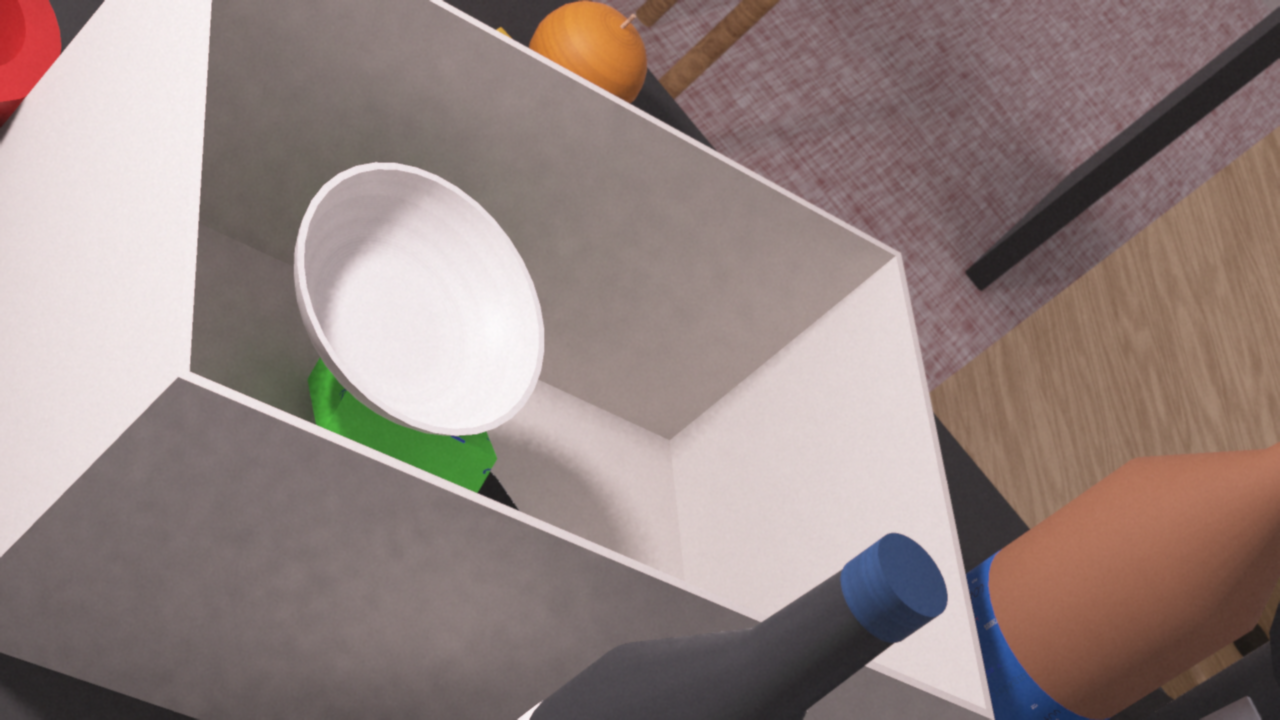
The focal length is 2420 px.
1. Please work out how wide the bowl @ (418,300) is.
Around 12.2 cm across.
